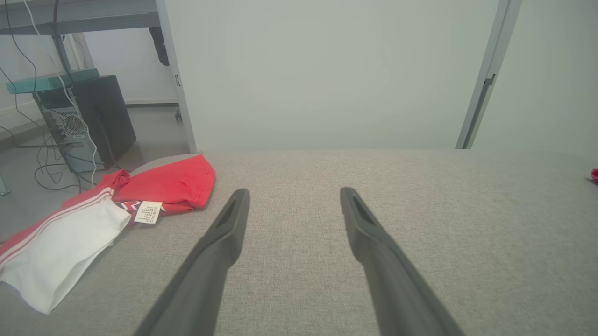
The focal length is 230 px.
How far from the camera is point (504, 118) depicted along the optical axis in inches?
30.59

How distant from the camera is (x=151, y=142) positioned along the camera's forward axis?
1.593m

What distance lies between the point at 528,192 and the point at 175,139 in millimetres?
1804

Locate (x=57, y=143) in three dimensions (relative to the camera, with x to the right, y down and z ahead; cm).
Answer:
(-117.1, -9.4, 107.3)

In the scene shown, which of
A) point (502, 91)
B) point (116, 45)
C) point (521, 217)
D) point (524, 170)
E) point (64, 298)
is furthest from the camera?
point (116, 45)

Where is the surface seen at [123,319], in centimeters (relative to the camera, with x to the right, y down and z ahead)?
(-15.6, 14.1, 19.8)

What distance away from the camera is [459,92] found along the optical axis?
0.739 metres

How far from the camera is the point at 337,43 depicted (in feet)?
2.224

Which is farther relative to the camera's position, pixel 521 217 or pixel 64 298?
pixel 521 217

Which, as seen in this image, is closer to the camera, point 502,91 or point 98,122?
point 502,91

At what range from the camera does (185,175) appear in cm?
34.7

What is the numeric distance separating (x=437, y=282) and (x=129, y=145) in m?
1.707

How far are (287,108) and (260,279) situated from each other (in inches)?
24.35

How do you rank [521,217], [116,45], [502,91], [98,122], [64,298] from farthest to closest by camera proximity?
[116,45] > [98,122] > [502,91] > [521,217] > [64,298]

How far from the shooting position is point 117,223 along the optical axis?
0.895 ft

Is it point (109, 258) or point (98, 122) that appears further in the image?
point (98, 122)

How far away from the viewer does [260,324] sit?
0.194 m

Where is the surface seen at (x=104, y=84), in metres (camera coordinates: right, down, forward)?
(-1.014, -0.411, 1.179)

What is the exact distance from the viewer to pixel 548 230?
266mm

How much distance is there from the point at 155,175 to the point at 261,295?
24.7cm

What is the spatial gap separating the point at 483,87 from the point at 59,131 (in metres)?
1.758

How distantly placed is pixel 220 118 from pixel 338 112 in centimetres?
40.2

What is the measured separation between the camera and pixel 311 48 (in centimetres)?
68.4
